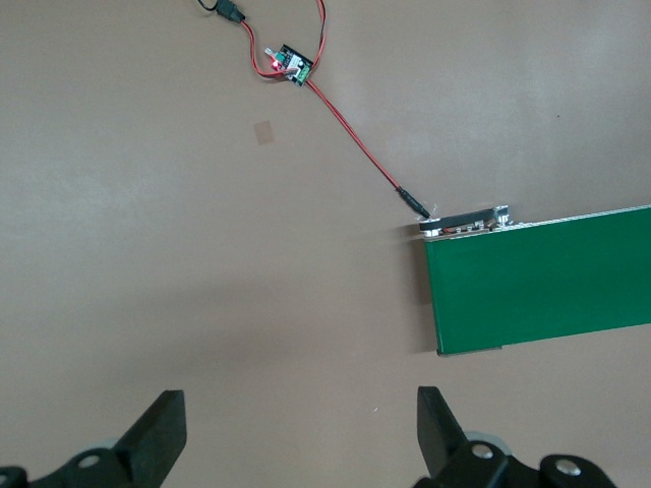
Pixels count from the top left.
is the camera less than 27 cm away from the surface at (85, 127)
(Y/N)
N

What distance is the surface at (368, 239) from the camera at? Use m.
0.561 m

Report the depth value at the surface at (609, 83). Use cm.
52.6 cm

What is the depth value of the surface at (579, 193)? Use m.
0.545 m

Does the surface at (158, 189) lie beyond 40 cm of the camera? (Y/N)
Y

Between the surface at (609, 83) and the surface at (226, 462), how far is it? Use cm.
77.8 cm

